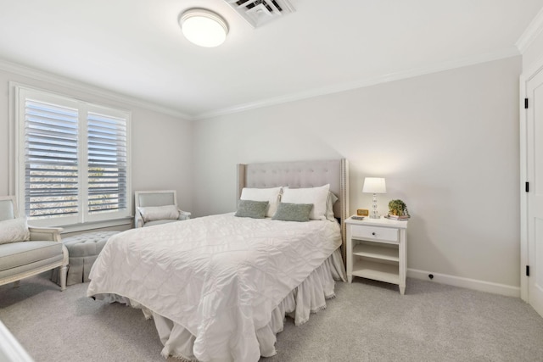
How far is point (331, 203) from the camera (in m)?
3.014
